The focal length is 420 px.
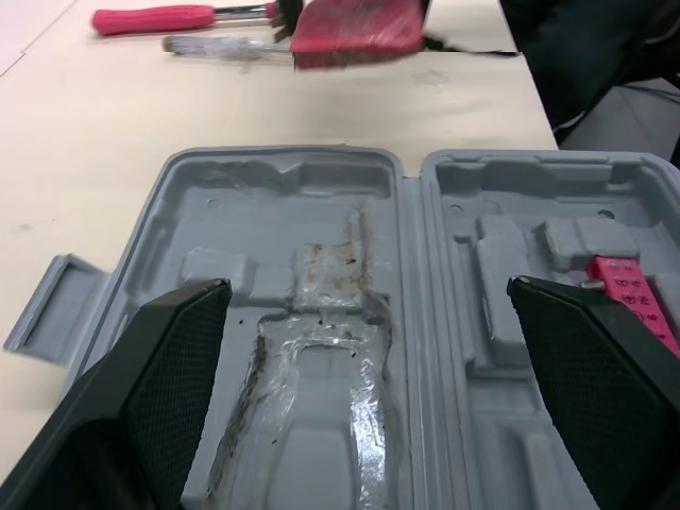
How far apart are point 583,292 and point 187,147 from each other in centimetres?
24.3

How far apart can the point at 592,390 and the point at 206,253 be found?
14.9cm

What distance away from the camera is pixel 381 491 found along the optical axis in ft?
0.414

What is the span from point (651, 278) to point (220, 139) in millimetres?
239

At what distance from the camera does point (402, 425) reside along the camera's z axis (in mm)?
138

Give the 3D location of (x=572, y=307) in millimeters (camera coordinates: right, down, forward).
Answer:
(43, 8, 75)

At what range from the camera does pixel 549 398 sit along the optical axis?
0.275 feet

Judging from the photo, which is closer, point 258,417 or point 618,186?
point 258,417

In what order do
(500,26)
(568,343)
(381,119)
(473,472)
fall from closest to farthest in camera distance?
(568,343)
(473,472)
(381,119)
(500,26)

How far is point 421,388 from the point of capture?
141 mm

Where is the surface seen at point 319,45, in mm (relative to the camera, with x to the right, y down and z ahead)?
(-8, -87, 165)

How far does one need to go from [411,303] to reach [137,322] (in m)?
0.110

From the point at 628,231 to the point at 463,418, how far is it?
11.0 centimetres

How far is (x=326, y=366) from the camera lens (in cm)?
15.4

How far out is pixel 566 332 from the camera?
77 millimetres

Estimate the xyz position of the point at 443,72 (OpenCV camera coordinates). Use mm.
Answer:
(76, -136, 296)

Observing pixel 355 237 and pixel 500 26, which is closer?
pixel 355 237

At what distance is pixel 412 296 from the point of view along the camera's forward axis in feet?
0.533

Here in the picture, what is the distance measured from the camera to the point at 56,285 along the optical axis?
0.151 m

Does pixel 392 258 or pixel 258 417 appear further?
pixel 392 258

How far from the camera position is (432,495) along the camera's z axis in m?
0.122

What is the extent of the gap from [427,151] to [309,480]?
0.595ft

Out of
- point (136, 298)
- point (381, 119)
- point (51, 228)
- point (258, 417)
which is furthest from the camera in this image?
point (381, 119)
